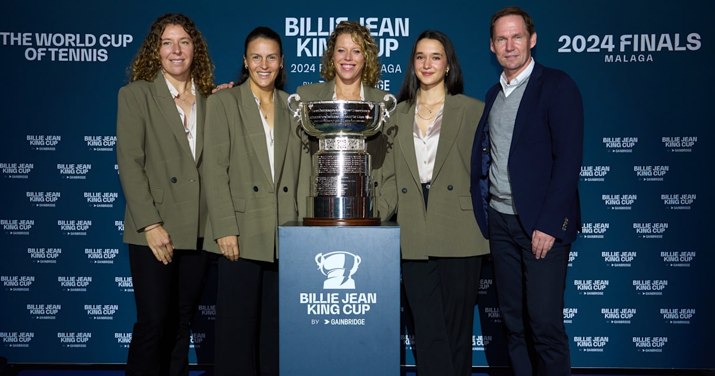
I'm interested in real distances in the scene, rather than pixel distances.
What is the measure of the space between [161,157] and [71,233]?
1422 mm

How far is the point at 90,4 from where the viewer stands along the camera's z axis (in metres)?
3.90

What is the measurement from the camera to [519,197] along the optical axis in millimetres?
2756

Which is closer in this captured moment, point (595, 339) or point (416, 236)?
point (416, 236)

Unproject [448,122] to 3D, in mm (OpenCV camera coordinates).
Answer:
(462, -330, 2951)

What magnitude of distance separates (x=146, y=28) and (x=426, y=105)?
6.75 feet

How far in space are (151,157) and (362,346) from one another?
58.7 inches

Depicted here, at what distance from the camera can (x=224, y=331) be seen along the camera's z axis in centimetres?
282

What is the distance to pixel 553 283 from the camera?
9.13ft

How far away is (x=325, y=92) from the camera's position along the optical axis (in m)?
2.99

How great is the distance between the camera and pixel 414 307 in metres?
3.03

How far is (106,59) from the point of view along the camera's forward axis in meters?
3.92

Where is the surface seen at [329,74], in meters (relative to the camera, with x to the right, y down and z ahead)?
(-0.15, -0.60, 3.11)

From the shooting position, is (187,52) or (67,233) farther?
(67,233)

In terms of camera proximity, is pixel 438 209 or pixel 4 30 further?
pixel 4 30

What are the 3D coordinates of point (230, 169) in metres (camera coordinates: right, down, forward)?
(-0.62, -0.09, 2.82)

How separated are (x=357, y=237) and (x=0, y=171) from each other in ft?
9.65

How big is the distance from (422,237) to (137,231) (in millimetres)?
1401

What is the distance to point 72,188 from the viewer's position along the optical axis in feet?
12.9

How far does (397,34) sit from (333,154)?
1.79 metres

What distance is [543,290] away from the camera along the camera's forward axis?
9.09 feet
